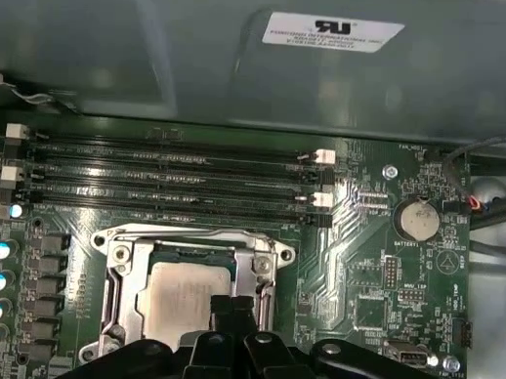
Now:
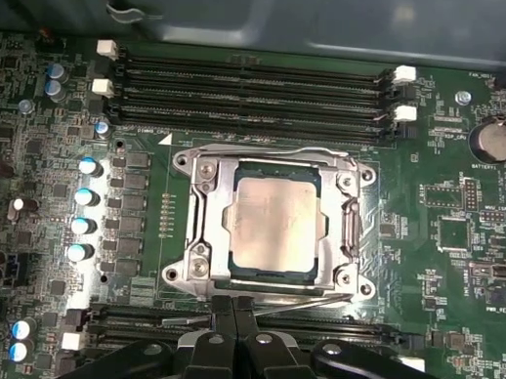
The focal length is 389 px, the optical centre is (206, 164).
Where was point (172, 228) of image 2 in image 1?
[89, 308]
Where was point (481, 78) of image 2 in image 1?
[411, 150]
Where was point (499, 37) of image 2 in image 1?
[420, 124]
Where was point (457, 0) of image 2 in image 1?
[364, 104]
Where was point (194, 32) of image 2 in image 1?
[113, 106]
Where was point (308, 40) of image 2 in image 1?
[228, 117]
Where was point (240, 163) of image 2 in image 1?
[156, 246]
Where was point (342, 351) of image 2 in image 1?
on the gripper
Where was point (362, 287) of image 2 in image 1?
hidden
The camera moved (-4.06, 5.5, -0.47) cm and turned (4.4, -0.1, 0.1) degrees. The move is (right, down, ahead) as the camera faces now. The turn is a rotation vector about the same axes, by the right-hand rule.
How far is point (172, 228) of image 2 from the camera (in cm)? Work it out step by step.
Match in image 1: (89, 308)
Lens distortion: small
Without the rotation = (89, 308) rotated by (-4.4, 0.1, -0.1) degrees = (86, 343)
Parallax in y = 343 - 228 = 115 px
Pixels from centre = 343 - 164 = 179 px
Depth = (focal length * move down - pixels from centre * move ahead) / parallax = (389 * 5.5 - 179 * (-0.47)) / 115 = (2139.5 - (-84.13)) / 115 = 2223.63 / 115 = 19.3 cm
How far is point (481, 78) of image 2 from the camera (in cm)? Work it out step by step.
Match in image 1: (411, 150)
Lens distortion: small
Without the rotation = (411, 150) rotated by (-4.4, 0.1, -0.1) degrees = (412, 180)
Parallax in y = 180 - 78 = 102 px
Pixels from centre = 180 - 164 = 16 px
Depth = (focal length * move down - pixels from centre * move ahead) / parallax = (389 * 5.5 - 16 * (-0.47)) / 102 = (2139.5 - (-7.52)) / 102 = 2147.02 / 102 = 21.0 cm
